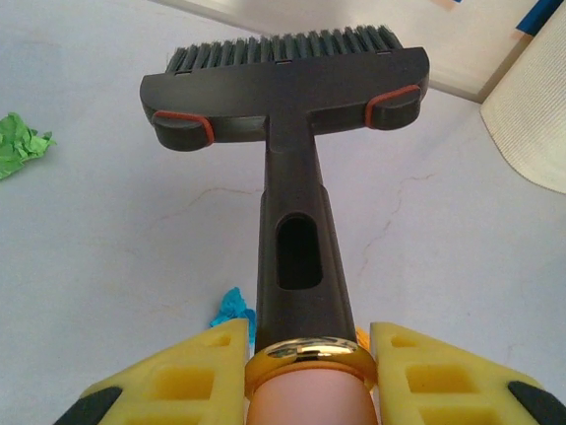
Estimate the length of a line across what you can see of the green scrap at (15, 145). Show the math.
Actual size ≈ 3.6 cm
Opposite edges: (0, 120), (25, 162)
Size in pixels = √((25 - 0)² + (162 - 120)²) = 49 px
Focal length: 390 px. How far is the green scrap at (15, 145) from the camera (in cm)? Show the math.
Distance = focal length · actual size / size in pixels = 390 · 3.6 / 49 = 28.7 cm
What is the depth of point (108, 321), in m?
0.24
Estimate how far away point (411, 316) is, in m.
0.34
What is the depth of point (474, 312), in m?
0.38
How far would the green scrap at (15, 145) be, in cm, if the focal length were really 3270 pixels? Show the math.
Distance = focal length · actual size / size in pixels = 3270 · 3.6 / 49 = 240.2 cm
